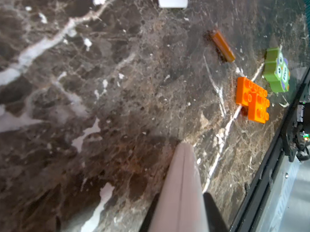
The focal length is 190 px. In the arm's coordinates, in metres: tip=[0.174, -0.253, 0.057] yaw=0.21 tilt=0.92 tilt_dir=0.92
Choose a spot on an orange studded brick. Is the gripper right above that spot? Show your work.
Orange studded brick: at (255, 102)
Going straight down, the gripper lands at: (126, 179)
Gap right in the picture ~ 0.163 m
Gap up in the picture ~ 0.052 m
Picture right, in the arm's axes = (cos(yaw), sin(yaw)) = (cos(0.21), sin(0.21)) = (0.978, 0.208)
Picture up, in the arm's axes = (-sin(yaw), cos(yaw)) = (-0.208, 0.978)
Move = gap right * picture right + gap up * picture up = 0.163 * (0.978, 0.208) + 0.052 * (-0.208, 0.978) = (0.149, 0.085) m
New position = tip + move = (0.174, -0.253) + (0.149, 0.085) = (0.323, -0.168) m
Length of the move = sqrt(0.149**2 + 0.085**2) = 0.172 m
Lined up (within 0.02 m)? 0.172 >= 0.02, so no
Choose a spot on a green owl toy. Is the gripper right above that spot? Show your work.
Green owl toy: at (276, 70)
Going straight down, the gripper lands at: (126, 179)
Gap right in the picture ~ 0.240 m
Gap up in the picture ~ 0.100 m
Picture right, in the arm's axes = (cos(yaw), sin(yaw)) = (cos(0.21), sin(0.21)) = (0.978, 0.208)
Picture up, in the arm's axes = (-sin(yaw), cos(yaw)) = (-0.208, 0.978)
Move = gap right * picture right + gap up * picture up = 0.240 * (0.978, 0.208) + 0.100 * (-0.208, 0.978) = (0.214, 0.148) m
New position = tip + move = (0.174, -0.253) + (0.214, 0.148) = (0.388, -0.105) m
Length of the move = sqrt(0.214**2 + 0.148**2) = 0.260 m
Lined up (within 0.02 m)? 0.260 >= 0.02, so no
